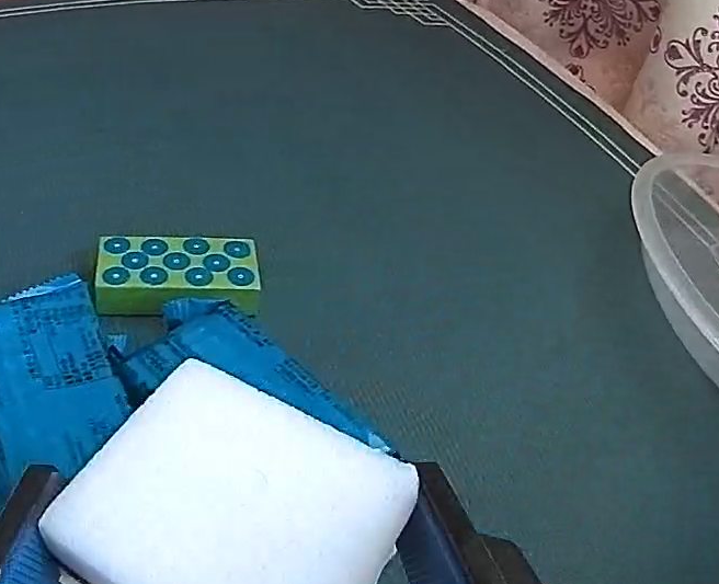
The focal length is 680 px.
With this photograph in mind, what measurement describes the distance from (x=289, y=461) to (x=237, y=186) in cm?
22.0

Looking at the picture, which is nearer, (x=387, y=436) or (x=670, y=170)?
(x=387, y=436)

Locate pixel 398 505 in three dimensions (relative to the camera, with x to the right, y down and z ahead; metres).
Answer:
(0.007, 0.035, 0.107)

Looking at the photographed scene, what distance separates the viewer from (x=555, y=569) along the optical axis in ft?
0.659

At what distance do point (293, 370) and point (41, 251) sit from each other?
12.3 cm

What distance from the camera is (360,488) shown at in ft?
0.355

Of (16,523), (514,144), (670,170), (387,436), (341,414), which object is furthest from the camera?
(514,144)

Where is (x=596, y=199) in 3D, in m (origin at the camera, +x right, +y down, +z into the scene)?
(0.140, -0.053, 0.376)

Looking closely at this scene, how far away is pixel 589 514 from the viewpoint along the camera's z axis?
0.220 meters

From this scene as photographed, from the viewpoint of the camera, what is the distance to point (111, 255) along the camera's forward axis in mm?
238

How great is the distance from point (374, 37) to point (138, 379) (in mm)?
371

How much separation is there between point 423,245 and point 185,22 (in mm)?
264

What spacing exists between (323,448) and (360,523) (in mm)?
15

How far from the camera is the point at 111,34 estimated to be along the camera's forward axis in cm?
40.8

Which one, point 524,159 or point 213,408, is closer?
point 213,408

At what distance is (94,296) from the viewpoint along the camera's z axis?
0.228 meters

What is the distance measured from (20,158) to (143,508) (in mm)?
255

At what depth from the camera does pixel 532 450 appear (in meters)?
0.235

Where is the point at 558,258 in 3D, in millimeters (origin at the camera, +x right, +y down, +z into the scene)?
(99, -17, 324)

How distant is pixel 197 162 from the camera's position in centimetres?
31.8

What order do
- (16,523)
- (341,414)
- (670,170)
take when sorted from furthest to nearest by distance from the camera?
(670,170)
(341,414)
(16,523)

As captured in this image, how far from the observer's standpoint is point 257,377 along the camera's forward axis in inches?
7.98

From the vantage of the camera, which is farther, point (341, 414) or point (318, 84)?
point (318, 84)
